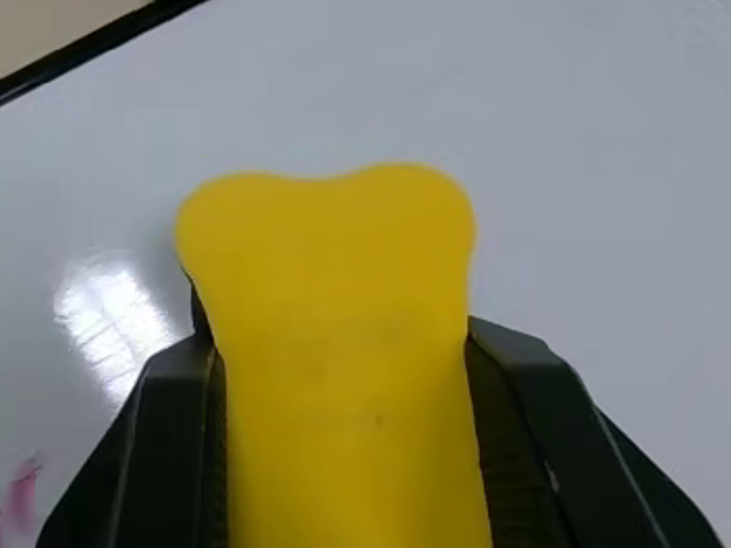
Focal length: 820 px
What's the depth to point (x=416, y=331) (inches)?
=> I'd say 3.8 in.
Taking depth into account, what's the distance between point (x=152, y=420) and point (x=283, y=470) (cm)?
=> It's about 1.7 cm.
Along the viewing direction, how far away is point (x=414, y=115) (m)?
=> 0.138 m, roughly.
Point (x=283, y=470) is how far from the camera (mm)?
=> Maybe 87 mm.
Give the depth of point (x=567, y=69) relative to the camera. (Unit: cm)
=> Approximately 14.7 cm.
